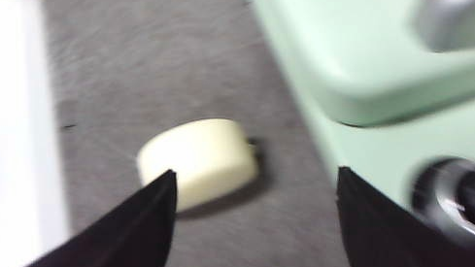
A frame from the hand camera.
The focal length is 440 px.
L/R of the smooth bun seen at column 198, row 161 w.r.t. gripper ... Left
the smooth bun seen at column 198, row 161 forward distance from tips along the gripper's axis ... 9 centimetres
